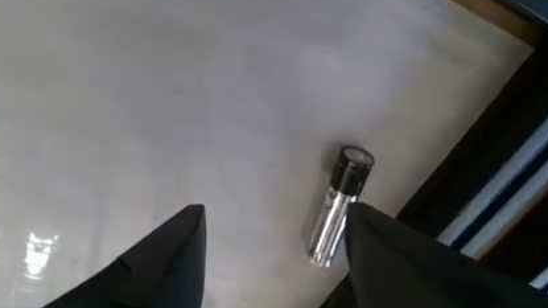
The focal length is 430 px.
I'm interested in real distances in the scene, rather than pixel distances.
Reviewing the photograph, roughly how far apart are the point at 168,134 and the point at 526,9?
0.10 metres

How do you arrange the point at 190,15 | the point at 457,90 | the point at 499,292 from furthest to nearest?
the point at 457,90, the point at 190,15, the point at 499,292

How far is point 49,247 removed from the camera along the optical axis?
0.439 ft

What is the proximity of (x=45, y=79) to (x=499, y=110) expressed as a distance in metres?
0.13

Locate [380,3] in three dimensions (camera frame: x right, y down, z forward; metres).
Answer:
(0.027, -0.039, 0.114)

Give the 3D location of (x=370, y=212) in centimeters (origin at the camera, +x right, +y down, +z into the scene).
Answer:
(2.2, 1.3, 10.1)

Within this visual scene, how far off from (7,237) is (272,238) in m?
0.09

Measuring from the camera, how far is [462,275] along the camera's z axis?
0.07 meters

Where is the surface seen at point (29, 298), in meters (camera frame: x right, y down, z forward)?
(-0.087, 0.051, 0.144)

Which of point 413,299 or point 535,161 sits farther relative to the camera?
point 535,161

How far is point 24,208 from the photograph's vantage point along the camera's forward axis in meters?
0.12

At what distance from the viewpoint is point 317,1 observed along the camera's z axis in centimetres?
11.0

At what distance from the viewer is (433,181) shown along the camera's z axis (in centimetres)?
14.9

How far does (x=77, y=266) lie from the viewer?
0.461ft

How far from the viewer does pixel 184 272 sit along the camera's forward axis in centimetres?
7.8

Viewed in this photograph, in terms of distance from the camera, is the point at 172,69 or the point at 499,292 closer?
the point at 499,292

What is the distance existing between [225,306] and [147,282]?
0.11 m

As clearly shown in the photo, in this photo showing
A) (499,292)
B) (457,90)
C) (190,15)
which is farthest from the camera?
(457,90)

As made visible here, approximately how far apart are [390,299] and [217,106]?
0.217 ft

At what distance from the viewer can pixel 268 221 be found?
147 millimetres

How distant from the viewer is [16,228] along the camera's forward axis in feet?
0.42

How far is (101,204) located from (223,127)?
0.151ft

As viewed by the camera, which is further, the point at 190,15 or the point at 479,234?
the point at 479,234
